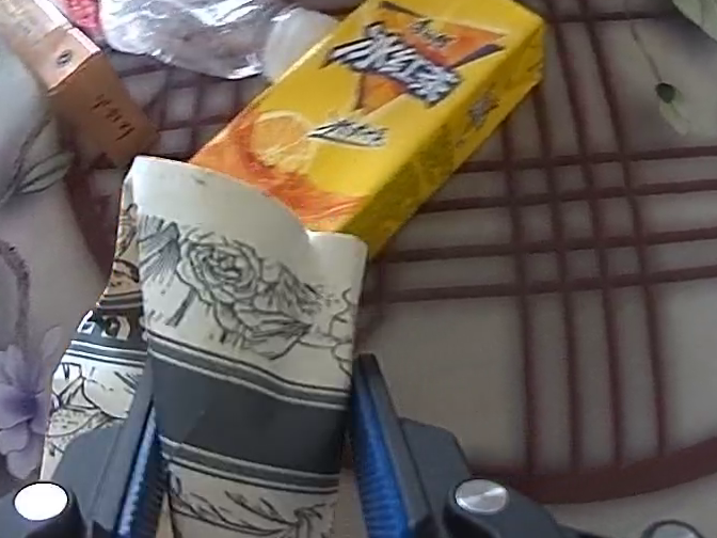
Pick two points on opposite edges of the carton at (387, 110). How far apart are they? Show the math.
Real size ≈ 6.2 cm
Endpoints: (319, 44), (452, 172)
Size in pixels = √((452 − 319)² + (172 − 44)²) = 185 px
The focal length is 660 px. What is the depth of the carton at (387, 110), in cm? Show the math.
Distance from the camera = focal length × real size / size in pixels = 660 × 6.2 / 185 = 22.1 cm
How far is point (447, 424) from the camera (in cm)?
19.1
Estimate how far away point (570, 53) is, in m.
0.231
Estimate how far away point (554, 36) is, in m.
0.236
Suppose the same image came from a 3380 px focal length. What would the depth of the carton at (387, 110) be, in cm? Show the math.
Distance from the camera = focal length × real size / size in pixels = 3380 × 6.2 / 185 = 113.3 cm
